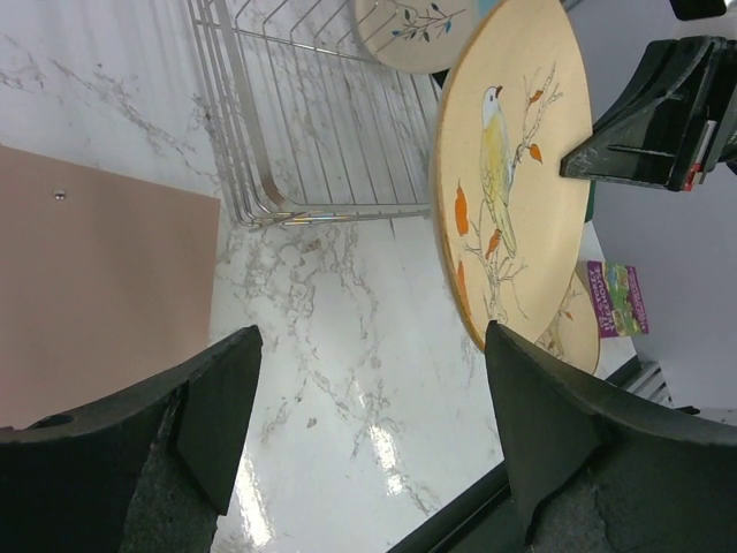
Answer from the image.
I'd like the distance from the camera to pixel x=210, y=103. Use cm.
About 42.2 cm.

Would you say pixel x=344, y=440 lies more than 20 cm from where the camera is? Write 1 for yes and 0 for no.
1

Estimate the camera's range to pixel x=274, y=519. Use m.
About 0.366 m.

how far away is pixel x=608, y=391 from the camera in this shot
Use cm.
About 8.8 cm.

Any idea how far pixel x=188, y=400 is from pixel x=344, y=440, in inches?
About 14.0 in.

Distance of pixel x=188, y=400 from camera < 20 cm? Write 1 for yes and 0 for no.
1

